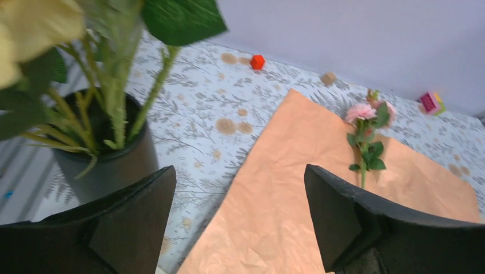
Which direction, left or right, would a camera pan that heads toward the black vase at (123, 165)?
Answer: left
For a grab at the centre of this view, which way would the grab be too far relative to the black vase at (123, 165), right or left?
Answer: right
